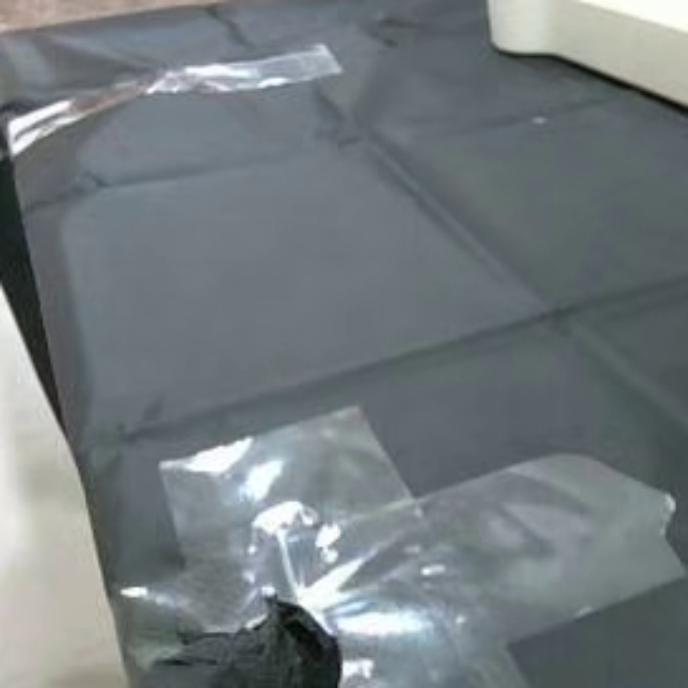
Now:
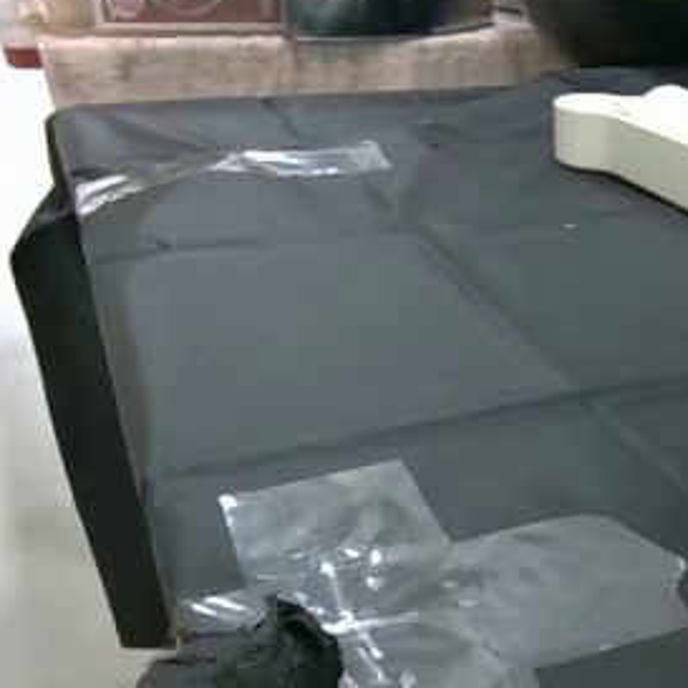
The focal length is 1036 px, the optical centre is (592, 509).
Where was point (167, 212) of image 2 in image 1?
[104, 144]
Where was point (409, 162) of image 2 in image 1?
[362, 64]
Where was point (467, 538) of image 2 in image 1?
[432, 491]
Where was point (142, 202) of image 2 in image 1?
[77, 135]
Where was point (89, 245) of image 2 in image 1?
[22, 188]
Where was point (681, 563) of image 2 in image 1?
[669, 502]
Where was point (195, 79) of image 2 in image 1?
out of view
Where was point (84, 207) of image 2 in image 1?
[16, 146]
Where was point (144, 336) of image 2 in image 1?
[79, 287]
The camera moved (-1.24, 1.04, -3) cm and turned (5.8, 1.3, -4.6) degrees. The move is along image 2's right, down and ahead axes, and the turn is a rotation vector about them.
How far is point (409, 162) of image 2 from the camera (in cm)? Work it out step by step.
Same point in image 1: (362, 64)
Lens distortion: small
Corrected for the turn = (362, 64) rotated by (-5.8, -1.3, 4.6) degrees = (378, 164)
Disparity in x = 378 - 409 = -31 px
Pixels from centre = 378 - 592 = -214 px
Depth = (focal length * move right - pixels from centre * move ahead) / disparity = (1036 * (-1.24) - (-214) * (-3)) / (-31) = (-1284.64 - 642) / (-31) = -1926.64 / (-31) = 62.1 cm
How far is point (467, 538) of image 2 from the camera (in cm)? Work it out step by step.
Same point in image 1: (432, 491)
Lens distortion: small
Corrected for the turn = (432, 491) rotated by (-5.8, -1.3, 4.6) degrees = (405, 582)
Disparity in x = 405 - 467 = -62 px
Pixels from centre = 405 - 592 = -187 px
Depth = (focal length * move right - pixels from centre * move ahead) / disparity = (1036 * (-1.24) - (-187) * (-3)) / (-62) = (-1284.64 - 561) / (-62) = -1845.64 / (-62) = 29.8 cm
